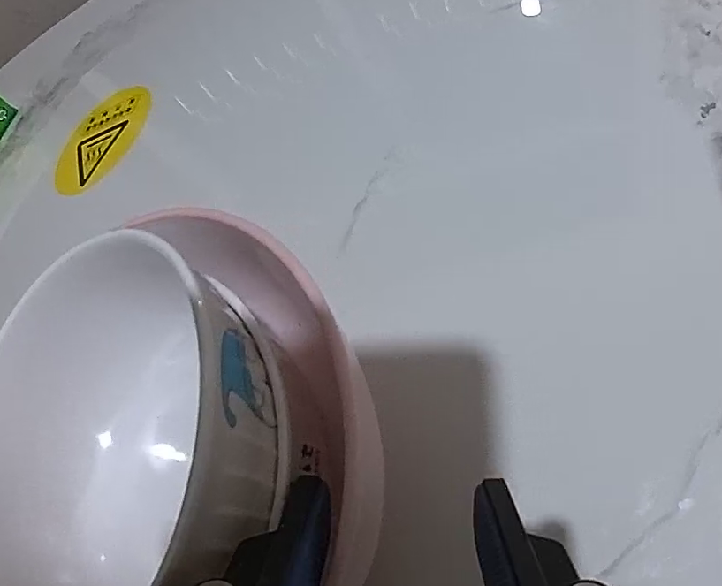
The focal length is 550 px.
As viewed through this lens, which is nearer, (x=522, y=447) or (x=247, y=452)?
(x=247, y=452)

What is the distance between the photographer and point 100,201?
1.053 ft

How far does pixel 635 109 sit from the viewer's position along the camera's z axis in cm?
20.6

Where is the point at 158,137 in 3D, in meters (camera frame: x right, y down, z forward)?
(-0.130, -0.102, 0.324)

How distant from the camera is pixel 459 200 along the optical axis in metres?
0.218

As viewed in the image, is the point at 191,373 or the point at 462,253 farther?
the point at 462,253

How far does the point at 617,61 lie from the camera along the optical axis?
0.722ft

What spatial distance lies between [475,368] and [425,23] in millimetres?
200

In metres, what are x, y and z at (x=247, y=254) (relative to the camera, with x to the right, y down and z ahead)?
(-0.032, -0.011, 0.150)

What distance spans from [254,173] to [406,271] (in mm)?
106

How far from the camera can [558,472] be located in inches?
6.32

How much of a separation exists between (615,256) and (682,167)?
53mm

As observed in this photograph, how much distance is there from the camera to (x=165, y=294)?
0.153 m

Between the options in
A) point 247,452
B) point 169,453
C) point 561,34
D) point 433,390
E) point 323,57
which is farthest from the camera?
point 323,57

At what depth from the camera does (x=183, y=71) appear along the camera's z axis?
35.1 cm

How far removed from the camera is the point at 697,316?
0.162 meters

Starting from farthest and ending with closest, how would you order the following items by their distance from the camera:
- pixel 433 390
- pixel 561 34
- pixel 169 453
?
pixel 561 34
pixel 433 390
pixel 169 453

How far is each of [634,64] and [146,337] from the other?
0.772 feet

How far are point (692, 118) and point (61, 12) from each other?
4.378ft

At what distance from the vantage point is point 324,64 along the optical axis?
291 mm

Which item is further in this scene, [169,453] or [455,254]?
[455,254]

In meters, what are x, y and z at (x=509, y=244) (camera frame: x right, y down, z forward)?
(0.056, -0.019, 0.201)

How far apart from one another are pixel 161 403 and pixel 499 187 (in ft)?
0.498
